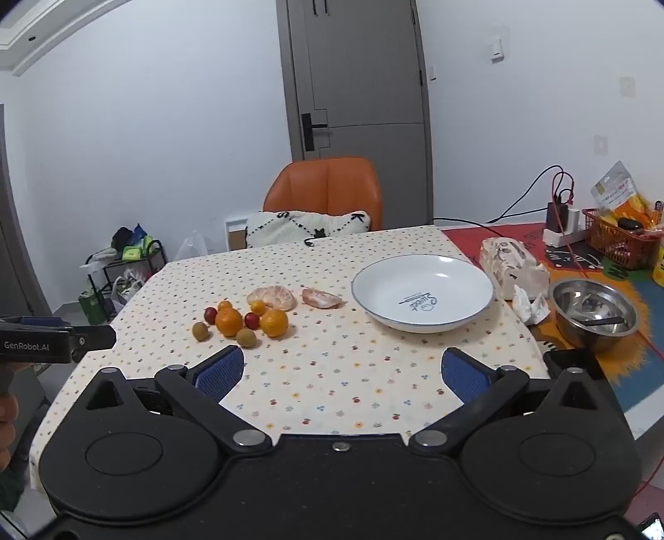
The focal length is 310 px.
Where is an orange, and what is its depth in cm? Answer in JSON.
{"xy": [275, 319], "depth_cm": 42.5}
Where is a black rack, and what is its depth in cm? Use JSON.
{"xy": [102, 293], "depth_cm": 177.6}
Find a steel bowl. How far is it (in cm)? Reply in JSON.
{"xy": [579, 300], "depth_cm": 34.4}
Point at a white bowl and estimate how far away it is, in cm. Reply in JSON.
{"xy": [411, 293], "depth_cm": 47.3}
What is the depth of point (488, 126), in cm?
109.5
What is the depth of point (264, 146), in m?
1.75
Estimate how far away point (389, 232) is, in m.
0.75
